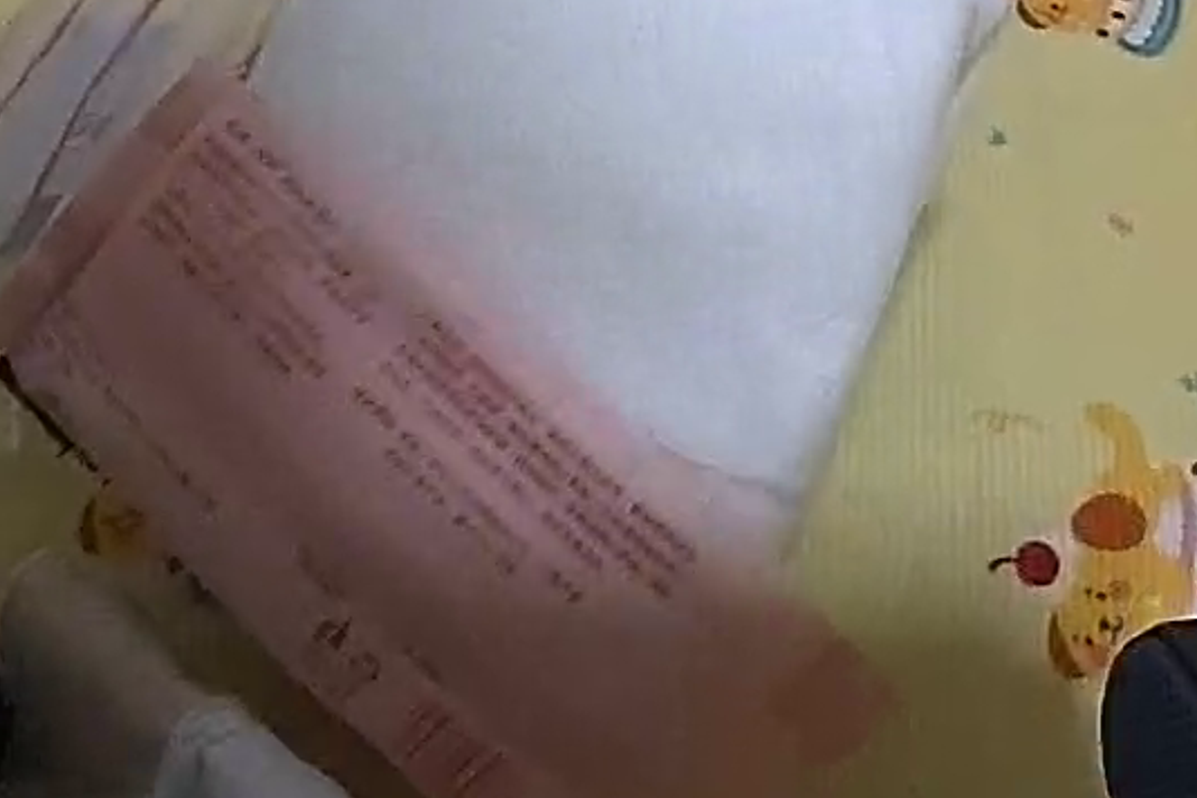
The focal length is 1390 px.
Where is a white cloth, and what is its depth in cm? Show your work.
Pixel: (666, 88)
Edges: (287, 7), (904, 250)
Apparent size = √((904 − 287)² + (250 − 7)²) = 663 px
Actual size ≈ 6.7 cm
Depth = focal length × actual size / apparent size = 1390 × 6.7 / 663 = 14.0 cm
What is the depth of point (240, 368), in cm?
12.9
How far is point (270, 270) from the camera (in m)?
0.129
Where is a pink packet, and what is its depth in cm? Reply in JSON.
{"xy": [518, 595], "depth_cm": 12.2}
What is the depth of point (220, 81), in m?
0.134
